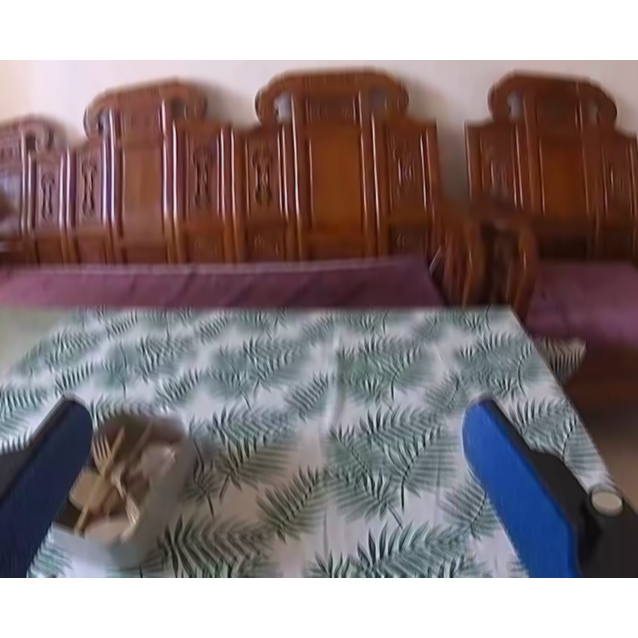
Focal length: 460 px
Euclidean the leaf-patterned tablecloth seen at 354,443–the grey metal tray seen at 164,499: 25 centimeters.
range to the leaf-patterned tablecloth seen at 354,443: 58 centimeters.
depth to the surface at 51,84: 149 centimeters.
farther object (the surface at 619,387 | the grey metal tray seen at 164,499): The surface at 619,387.
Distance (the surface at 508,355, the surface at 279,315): 45 centimeters.
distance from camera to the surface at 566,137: 136 centimeters.
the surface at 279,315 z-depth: 93 centimeters.
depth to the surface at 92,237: 162 centimeters.
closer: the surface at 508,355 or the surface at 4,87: The surface at 508,355.
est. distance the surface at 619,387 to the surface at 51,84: 225 centimeters.
